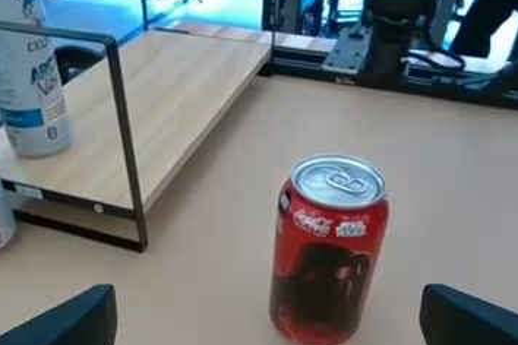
The red can left of the gripper? no
Work out how far the red can is from the camera's viewpoint. Reply in plain English. Roughly 27.6 centimeters from the viewpoint.
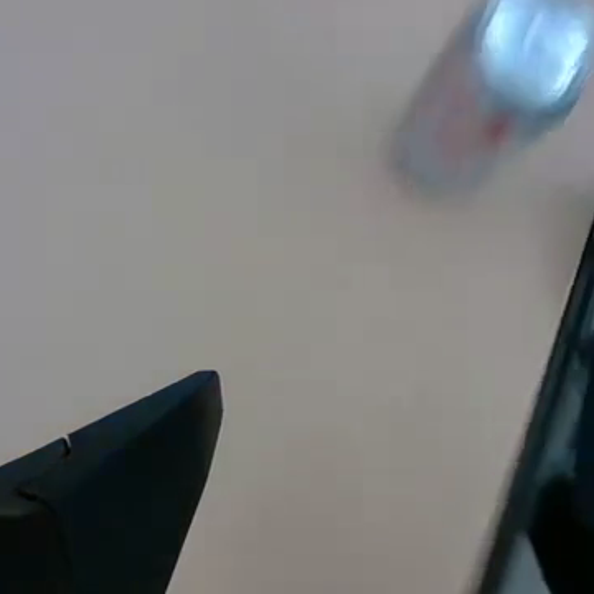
The red can seen at (497, 91) left of the gripper? no
Work out how far the red can seen at (497, 91) is from the camera's viewpoint. Reply in plain English. Roughly 25.6 centimeters from the viewpoint.
